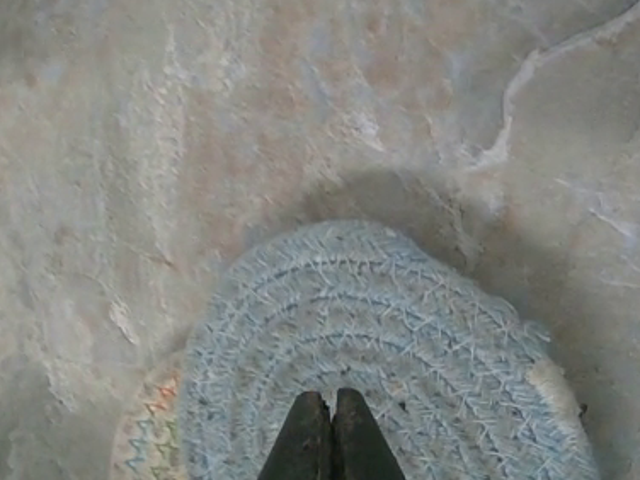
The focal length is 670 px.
Q1. Find the distance between point (104, 274) and the camera.
A1. 203 mm.

Q2. Find the distance between point (586, 431) and the camera.
A2. 129 mm.

Q3. Find the distance between point (0, 317) and the camera.
A3. 233 mm.

Q4. Find the distance between point (625, 128) and the camera.
A4. 125 mm.

Q5. Find the distance between point (160, 16) and the camera.
A5. 175 mm.

Q6. Find the distance between point (33, 201) and the camera.
A6. 214 mm.

Q7. Determine the distance from point (586, 431) to point (160, 16).
A7. 142 mm.

Q8. camera to point (600, 244) distance pls
A8. 131 mm.

